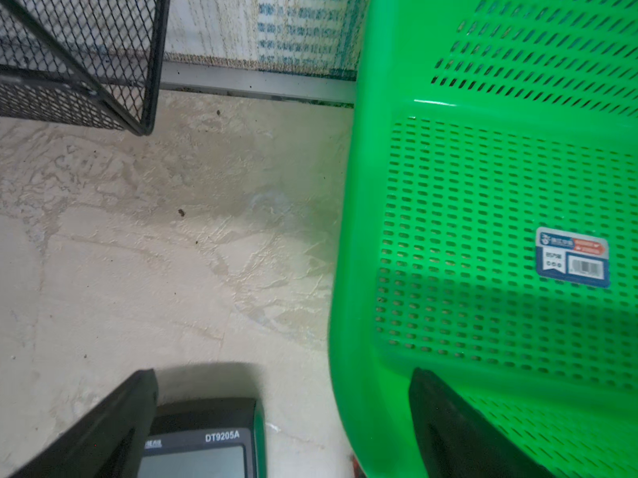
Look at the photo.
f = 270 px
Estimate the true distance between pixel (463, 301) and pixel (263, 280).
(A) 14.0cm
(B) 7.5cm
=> (A) 14.0cm
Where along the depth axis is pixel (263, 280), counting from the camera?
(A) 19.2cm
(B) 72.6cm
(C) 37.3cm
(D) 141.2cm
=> (A) 19.2cm
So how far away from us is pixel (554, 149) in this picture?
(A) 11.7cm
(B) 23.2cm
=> (B) 23.2cm
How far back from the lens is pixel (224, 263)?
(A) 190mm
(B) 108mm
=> (A) 190mm
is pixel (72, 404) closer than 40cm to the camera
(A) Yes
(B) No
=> (A) Yes
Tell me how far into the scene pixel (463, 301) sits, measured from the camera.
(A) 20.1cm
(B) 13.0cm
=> (A) 20.1cm
